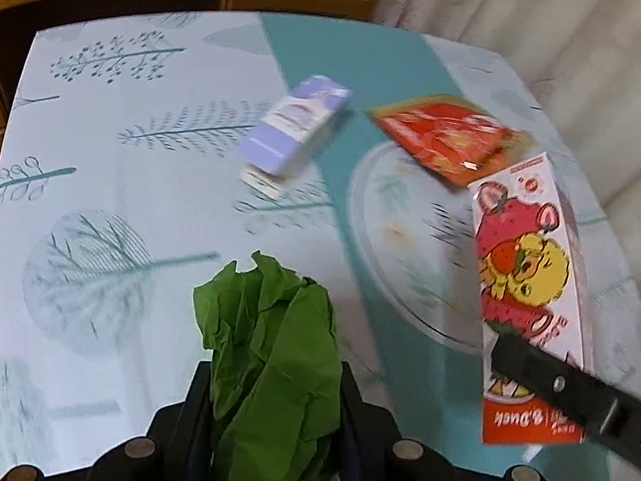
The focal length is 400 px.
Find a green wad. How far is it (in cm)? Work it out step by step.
Pixel: (273, 386)
Edge pixels: (212, 416), (340, 418)
Apparent size = √((340 - 212)² + (418 - 416)²) = 128 px
Actual size ≈ 3.1 cm
Distance = focal length · actual size / apparent size = 400 · 3.1 / 128 = 9.7 cm
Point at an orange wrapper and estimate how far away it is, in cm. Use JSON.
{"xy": [447, 138], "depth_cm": 31.4}
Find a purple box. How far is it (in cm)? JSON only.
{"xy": [295, 131], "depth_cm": 25.8}
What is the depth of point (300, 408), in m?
0.089
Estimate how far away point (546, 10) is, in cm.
39.0
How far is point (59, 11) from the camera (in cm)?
55.2
